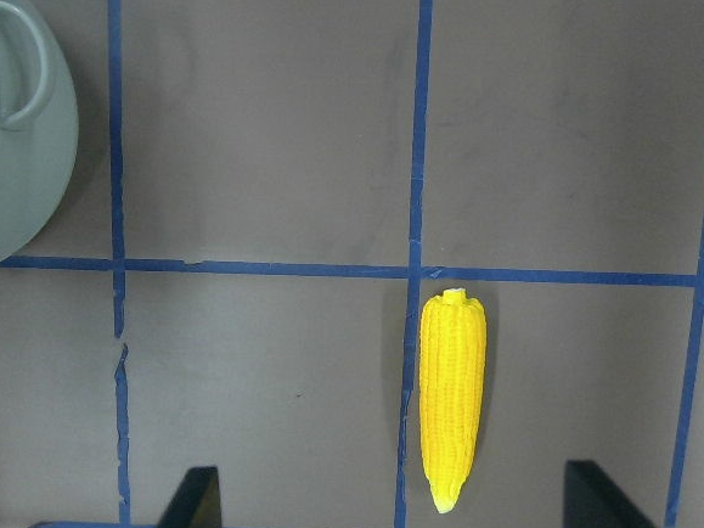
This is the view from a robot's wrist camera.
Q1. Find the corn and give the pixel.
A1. (x=451, y=394)

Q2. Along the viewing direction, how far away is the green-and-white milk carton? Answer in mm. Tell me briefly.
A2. I don't see a green-and-white milk carton.

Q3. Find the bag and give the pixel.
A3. I don't see the bag anywhere in the frame.

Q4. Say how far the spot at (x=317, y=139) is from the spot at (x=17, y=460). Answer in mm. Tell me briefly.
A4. Estimated: 379 millimeters.

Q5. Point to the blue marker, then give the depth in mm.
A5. I don't see any blue marker in this image.

